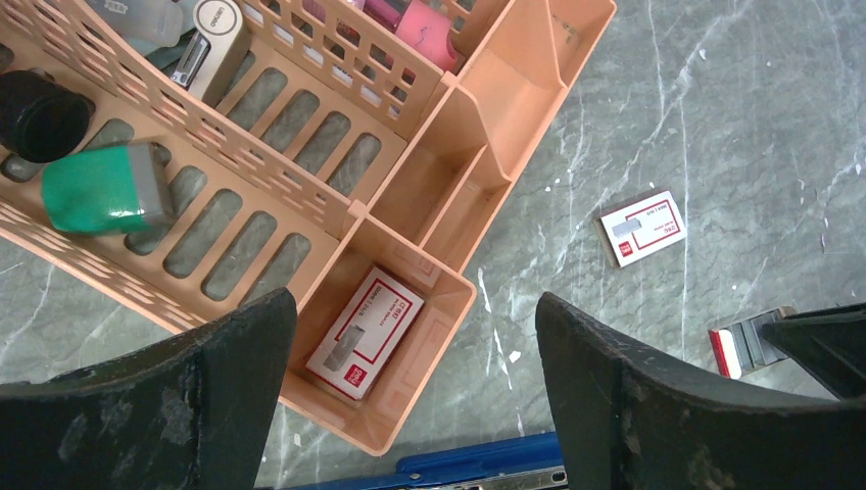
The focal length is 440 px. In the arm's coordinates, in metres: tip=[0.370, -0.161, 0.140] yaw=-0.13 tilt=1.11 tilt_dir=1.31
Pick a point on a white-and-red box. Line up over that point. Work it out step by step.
White-and-red box: at (347, 361)
Where the gripper would land: (370, 315)
Offset right in the image ≈ -0.012 m
Offset up in the image ≈ -0.027 m
Image right, in the arm's axes = (cos(yaw), sin(yaw)) = (cos(-0.13), sin(-0.13)) = (0.992, -0.130)
Image up, in the arm's axes = (-sin(yaw), cos(yaw)) = (0.130, 0.992)
Move = offset right * image right + offset up * image up = -0.012 * (0.992, -0.130) + (-0.027) * (0.130, 0.992) = (-0.015, -0.025) m
New position = tip + move = (0.370, -0.161) + (-0.015, -0.025) = (0.355, -0.186) m
Distance to move = sqrt((-0.015)^2 + (-0.025)^2) = 0.029 m
Lined up before moving (within 0.02 m)? 0.029 >= 0.02, so no
